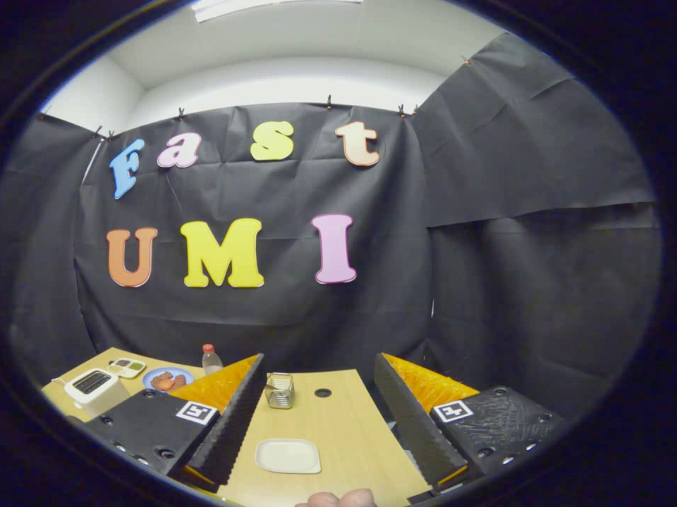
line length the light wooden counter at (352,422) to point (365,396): 15cm
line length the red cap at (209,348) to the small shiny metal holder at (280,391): 25cm
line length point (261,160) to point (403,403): 103cm
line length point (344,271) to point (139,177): 116cm
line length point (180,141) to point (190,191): 36cm
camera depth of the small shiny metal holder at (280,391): 52cm
